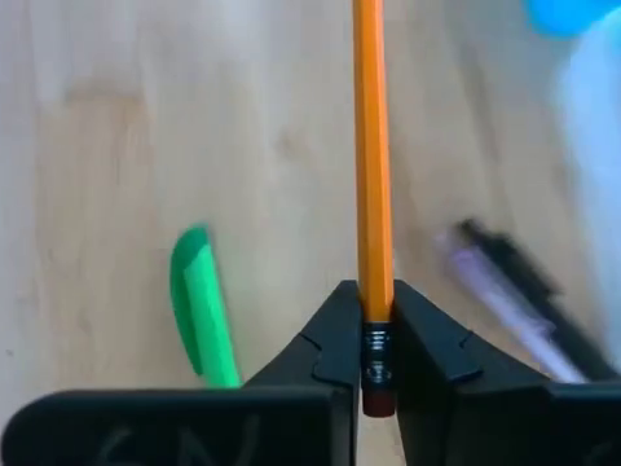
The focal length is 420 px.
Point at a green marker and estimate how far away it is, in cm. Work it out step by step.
Location: (194, 278)
Opposite edges: (175, 315), (223, 304)
Size in pixels = sqrt((223 - 175)**2 + (315 - 304)**2) = 49 px
Actual size ~ 1.9 cm
Depth = focal length * actual size / size in pixels = 420 * 1.9 / 49 = 16.3 cm
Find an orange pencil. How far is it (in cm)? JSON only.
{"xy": [375, 277], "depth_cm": 8.8}
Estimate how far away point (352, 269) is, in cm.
15.7
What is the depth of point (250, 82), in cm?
16.7
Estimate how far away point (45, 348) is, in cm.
15.3
